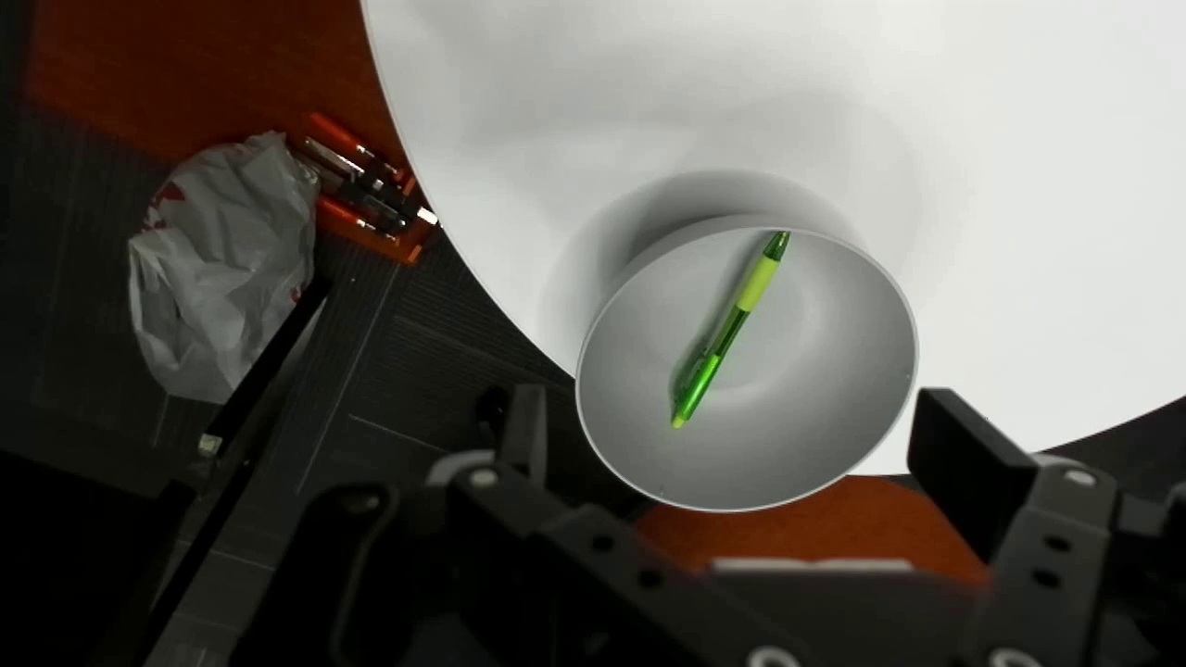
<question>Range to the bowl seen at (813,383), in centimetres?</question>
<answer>38.0</answer>
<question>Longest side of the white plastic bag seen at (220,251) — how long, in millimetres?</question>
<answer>353</answer>
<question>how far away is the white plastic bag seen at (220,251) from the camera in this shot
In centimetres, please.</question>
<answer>89.0</answer>
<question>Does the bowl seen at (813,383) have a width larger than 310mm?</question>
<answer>no</answer>
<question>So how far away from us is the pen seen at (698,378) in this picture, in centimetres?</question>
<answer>37.4</answer>
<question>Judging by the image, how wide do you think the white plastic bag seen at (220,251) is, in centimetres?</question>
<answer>23.5</answer>
